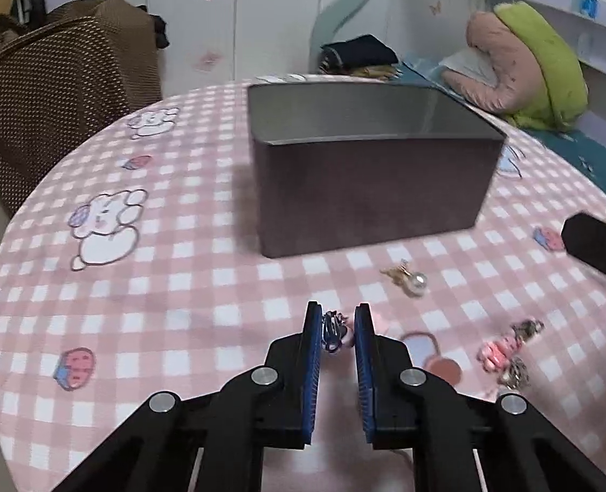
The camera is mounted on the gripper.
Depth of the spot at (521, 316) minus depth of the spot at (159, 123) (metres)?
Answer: -0.173 meters
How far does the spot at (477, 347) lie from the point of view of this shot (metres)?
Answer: 0.137 meters
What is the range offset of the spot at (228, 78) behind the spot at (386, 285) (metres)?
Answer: 1.213 meters
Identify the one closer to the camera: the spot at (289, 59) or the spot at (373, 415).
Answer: the spot at (373, 415)
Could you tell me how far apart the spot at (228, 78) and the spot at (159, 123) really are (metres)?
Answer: 1.255 meters
